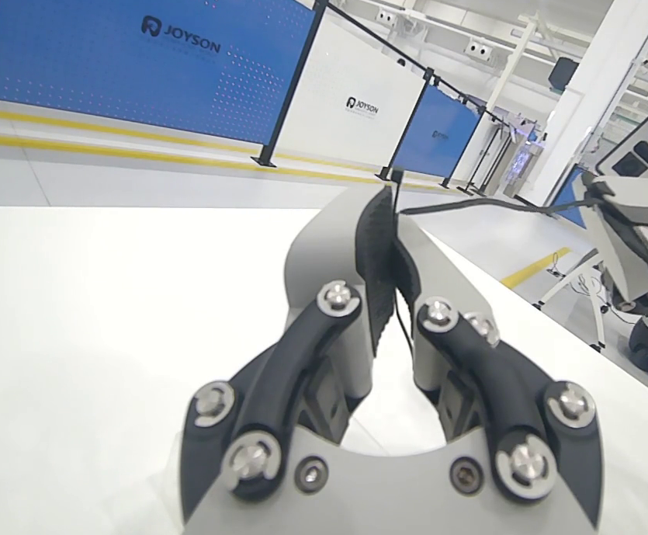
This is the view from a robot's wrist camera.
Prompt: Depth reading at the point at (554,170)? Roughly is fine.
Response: Around 18 feet

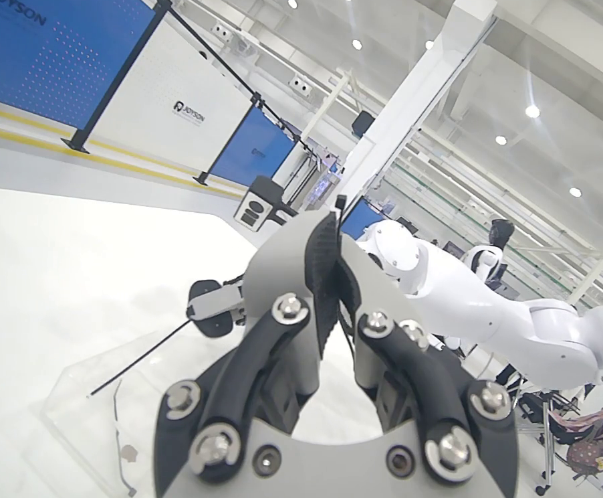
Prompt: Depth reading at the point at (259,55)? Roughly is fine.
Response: Around 18 feet

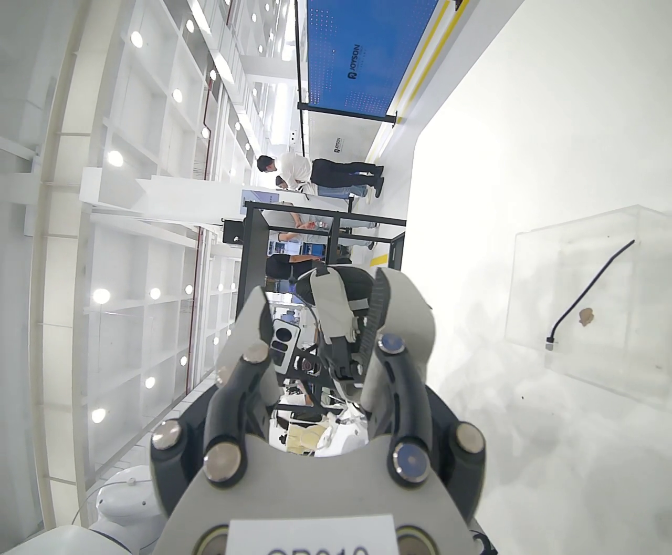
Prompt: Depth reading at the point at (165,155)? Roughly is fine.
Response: Around 12 feet

